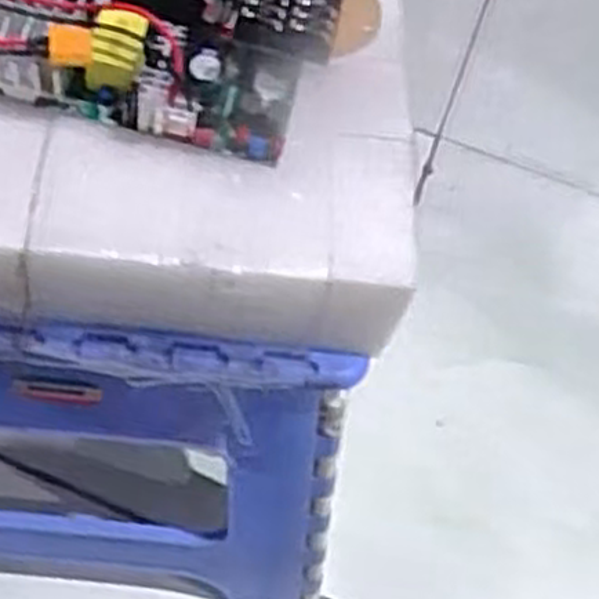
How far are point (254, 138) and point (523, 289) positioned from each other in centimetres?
41.2

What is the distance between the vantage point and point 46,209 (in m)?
0.403

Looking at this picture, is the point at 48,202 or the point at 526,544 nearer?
the point at 48,202

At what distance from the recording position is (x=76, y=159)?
0.420 metres

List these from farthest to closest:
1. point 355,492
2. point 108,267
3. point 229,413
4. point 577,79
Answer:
point 577,79 → point 355,492 → point 229,413 → point 108,267

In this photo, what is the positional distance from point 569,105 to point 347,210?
21.27 inches

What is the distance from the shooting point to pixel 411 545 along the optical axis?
70.6 cm

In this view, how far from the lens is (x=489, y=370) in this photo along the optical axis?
770 mm

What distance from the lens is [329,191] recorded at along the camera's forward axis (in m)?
0.435

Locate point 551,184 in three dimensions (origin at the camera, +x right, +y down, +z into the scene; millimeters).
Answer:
(204, -95, 866)

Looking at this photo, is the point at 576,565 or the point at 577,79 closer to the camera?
the point at 576,565

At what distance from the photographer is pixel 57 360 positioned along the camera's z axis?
450 millimetres

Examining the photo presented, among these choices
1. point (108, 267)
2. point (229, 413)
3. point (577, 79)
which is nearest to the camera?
point (108, 267)

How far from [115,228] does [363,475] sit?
1.190ft

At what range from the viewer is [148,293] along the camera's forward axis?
42.1 centimetres

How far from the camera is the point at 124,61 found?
0.413m

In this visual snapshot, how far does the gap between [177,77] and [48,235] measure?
84 millimetres

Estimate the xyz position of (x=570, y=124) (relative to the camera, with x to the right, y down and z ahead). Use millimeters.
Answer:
(229, -149, 896)

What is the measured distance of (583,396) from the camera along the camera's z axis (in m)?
0.776

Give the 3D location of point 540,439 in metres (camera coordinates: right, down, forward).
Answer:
(0.166, 0.096, 0.756)

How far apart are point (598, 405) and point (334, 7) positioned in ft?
1.458

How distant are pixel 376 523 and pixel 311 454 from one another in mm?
206

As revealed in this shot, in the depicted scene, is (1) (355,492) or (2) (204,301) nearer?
(2) (204,301)
